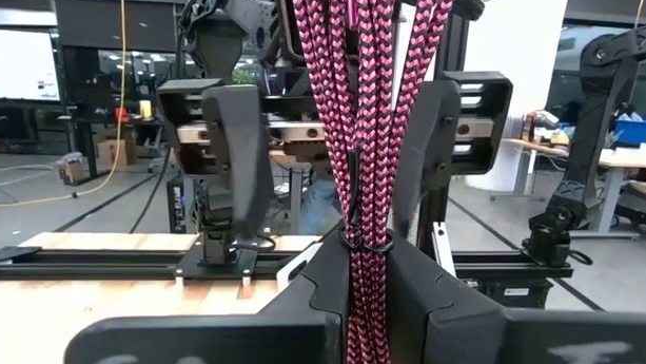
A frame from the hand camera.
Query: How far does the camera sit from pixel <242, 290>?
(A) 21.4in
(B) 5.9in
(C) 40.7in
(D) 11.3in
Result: A
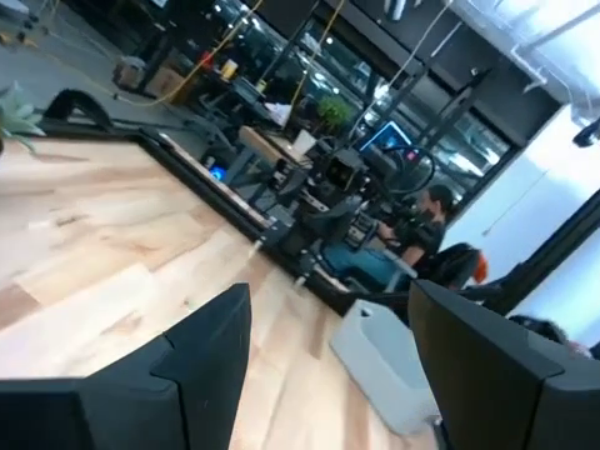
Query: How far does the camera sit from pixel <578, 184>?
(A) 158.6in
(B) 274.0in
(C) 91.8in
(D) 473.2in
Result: A
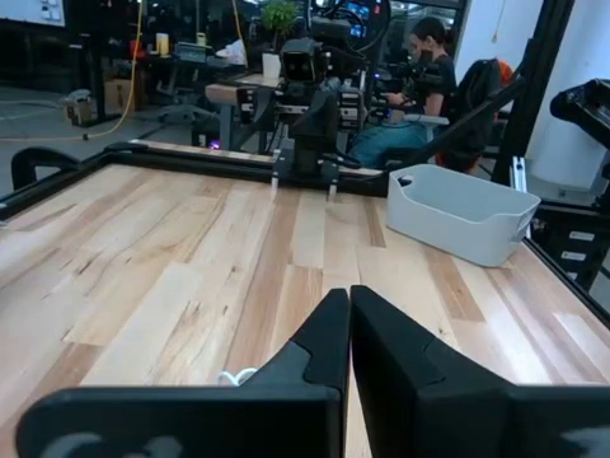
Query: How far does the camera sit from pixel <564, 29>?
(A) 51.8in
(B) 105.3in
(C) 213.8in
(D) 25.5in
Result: D
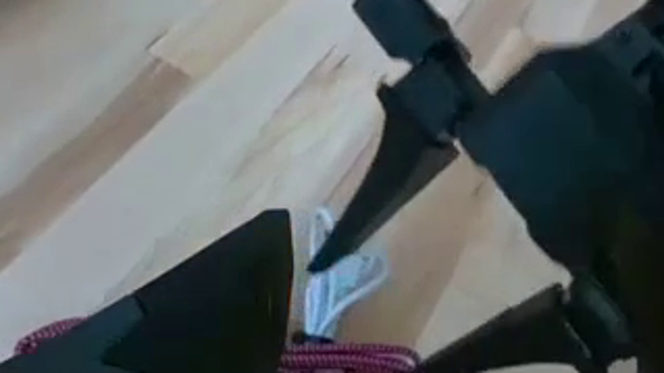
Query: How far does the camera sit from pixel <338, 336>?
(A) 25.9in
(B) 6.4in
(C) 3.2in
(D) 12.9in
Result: D
